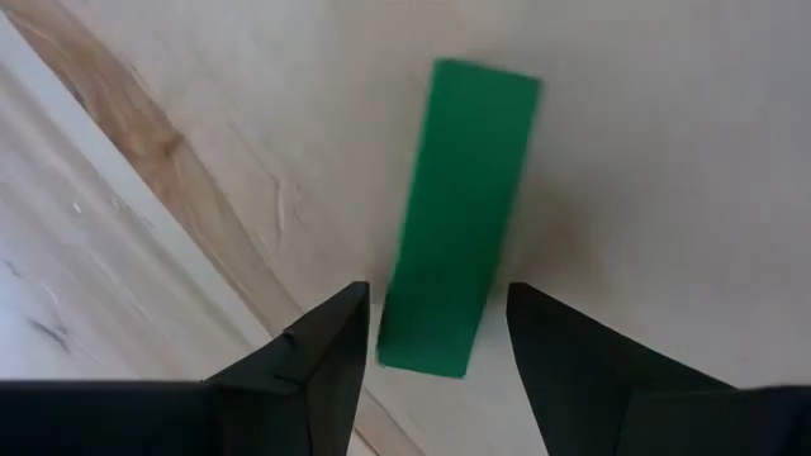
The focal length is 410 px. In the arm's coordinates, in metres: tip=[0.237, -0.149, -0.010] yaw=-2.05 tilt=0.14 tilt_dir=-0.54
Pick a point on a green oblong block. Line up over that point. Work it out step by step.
Green oblong block: at (459, 215)
Going straight down, the gripper lands at: (446, 303)
Gap right in the image ≈ 0.002 m
Gap up in the image ≈ 0.025 m
Image right, in the arm's axes = (cos(yaw), sin(yaw)) = (cos(-2.05), sin(-2.05)) = (-0.461, -0.887)
Image up, in the arm's axes = (-sin(yaw), cos(yaw)) = (0.887, -0.461)
Move = gap right × image right + gap up × image up = 0.002 × (-0.461, -0.887) + 0.025 × (0.887, -0.461) = (0.021, -0.013) m
New position = tip + move = (0.237, -0.149) + (0.021, -0.013) = (0.258, -0.162) m
Length of the move = √(0.021² + (-0.013)²) = 0.025 m
Lined up already (within 0.02 m)? 0.025 ≥ 0.02, so no
